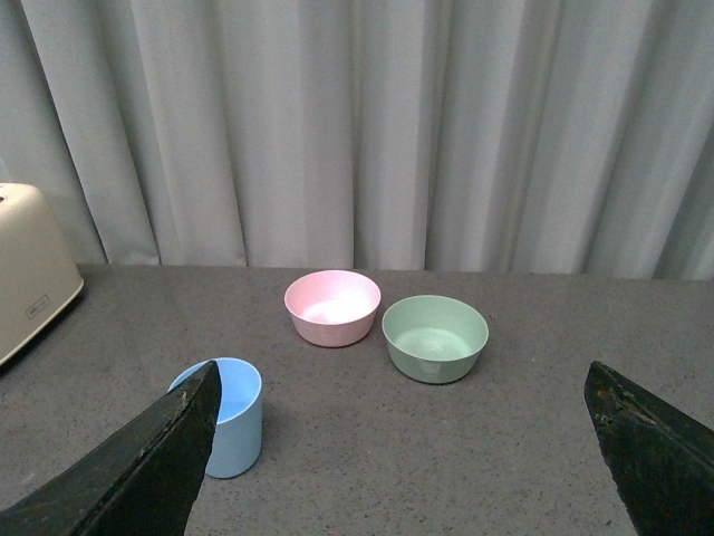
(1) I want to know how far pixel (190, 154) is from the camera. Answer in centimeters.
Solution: Roughly 60.2 centimeters.
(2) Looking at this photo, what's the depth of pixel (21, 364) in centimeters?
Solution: That's 51.6 centimeters.
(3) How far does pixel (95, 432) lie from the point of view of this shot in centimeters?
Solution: It's about 43.2 centimeters away.
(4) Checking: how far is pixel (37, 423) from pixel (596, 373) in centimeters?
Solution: approx 52.6 centimeters
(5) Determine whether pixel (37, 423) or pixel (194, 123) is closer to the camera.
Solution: That's pixel (37, 423).
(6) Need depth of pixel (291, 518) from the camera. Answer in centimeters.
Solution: Depth: 35.7 centimeters.
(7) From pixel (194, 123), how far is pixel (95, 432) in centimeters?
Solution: Best guess: 38.5 centimeters.
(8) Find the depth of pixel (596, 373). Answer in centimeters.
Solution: I'd say 9.7 centimeters.
